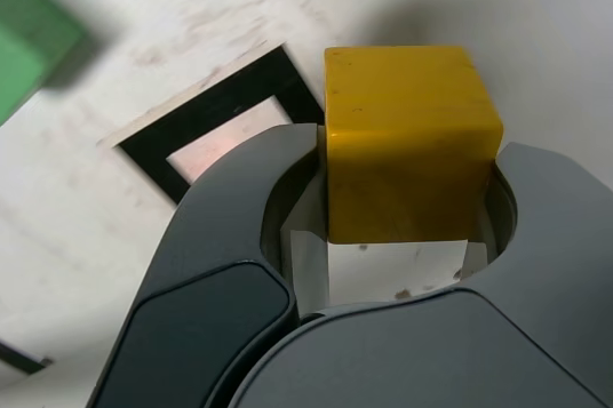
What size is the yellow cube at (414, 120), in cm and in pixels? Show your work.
Actual size ≈ 5.1 cm
Endpoints: (413, 47), (416, 240)
Size in pixels = √((416 − 413)² + (240 − 47)²) = 193 px
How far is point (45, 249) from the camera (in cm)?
25.0
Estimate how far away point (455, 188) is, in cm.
10.2
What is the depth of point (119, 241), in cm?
24.9
